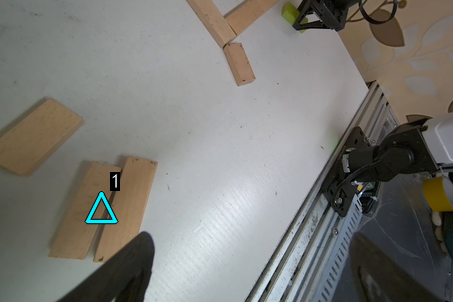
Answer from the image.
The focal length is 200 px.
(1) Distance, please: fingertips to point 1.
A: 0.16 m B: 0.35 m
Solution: A
